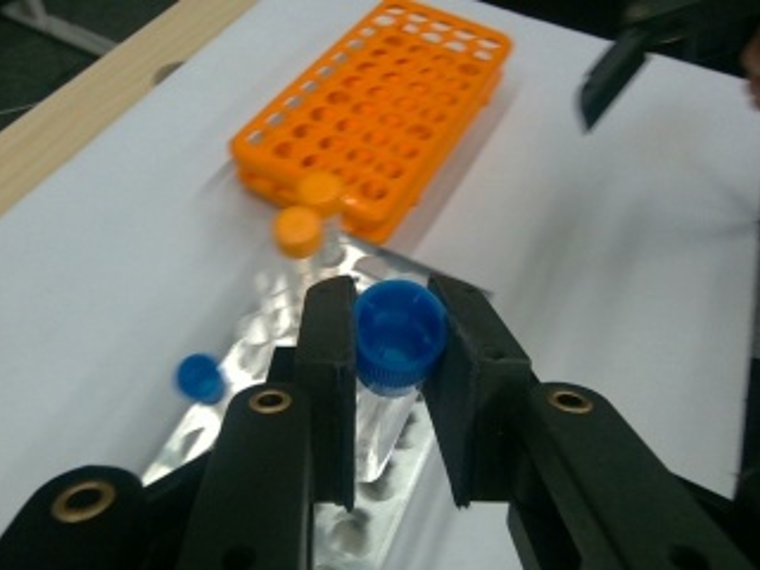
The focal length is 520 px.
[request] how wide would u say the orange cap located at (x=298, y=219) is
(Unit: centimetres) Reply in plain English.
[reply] For the orange cap located at (x=298, y=219), the width is 2.0 centimetres.
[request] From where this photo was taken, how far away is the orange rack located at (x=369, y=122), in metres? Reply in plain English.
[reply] The distance between the lens and the orange rack located at (x=369, y=122) is 0.370 metres.
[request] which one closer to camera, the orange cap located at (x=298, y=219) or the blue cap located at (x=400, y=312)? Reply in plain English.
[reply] Of the orange cap located at (x=298, y=219) and the blue cap located at (x=400, y=312), the camera is closer to the blue cap.
